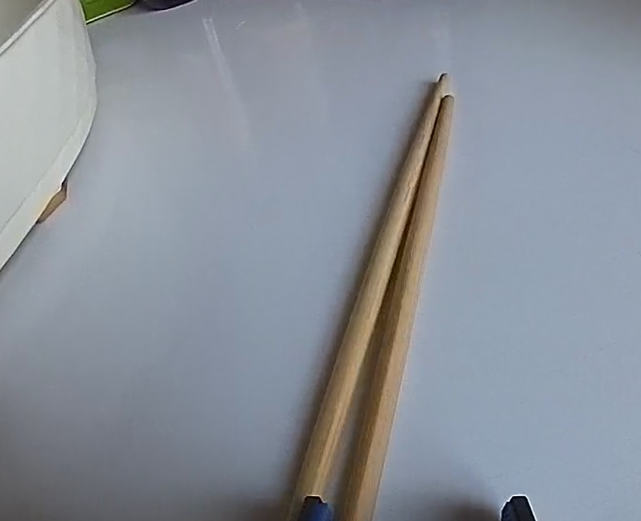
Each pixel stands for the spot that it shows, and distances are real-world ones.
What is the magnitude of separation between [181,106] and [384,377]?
0.182 meters

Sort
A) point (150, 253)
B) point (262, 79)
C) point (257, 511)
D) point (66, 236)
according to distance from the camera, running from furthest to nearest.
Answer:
point (262, 79)
point (66, 236)
point (150, 253)
point (257, 511)

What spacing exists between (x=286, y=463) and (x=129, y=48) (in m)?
0.302

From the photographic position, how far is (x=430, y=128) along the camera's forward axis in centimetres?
20.5

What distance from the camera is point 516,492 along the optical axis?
0.118m

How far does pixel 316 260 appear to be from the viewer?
178 mm

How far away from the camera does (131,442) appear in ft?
0.493

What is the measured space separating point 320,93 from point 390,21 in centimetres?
7.5

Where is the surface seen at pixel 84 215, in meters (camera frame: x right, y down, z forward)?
(-0.100, -0.023, 0.226)

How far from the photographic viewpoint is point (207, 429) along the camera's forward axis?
14.7cm

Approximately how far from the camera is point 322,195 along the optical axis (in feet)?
0.646

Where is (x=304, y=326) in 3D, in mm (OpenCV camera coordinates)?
(-5, 19, 162)

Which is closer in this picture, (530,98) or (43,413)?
(43,413)

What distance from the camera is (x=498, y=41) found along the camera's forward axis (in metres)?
0.250

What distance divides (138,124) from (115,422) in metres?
0.158

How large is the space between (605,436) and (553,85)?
15.7cm

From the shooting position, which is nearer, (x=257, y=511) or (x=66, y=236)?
(x=257, y=511)

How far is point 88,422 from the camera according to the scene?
0.518 ft

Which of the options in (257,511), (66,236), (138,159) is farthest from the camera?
(138,159)

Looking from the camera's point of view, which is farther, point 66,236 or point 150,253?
point 66,236

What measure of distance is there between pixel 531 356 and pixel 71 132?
208 millimetres

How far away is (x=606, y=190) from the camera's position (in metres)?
0.175

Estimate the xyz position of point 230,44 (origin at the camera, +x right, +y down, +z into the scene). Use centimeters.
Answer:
(-5.3, -12.2, 30.0)
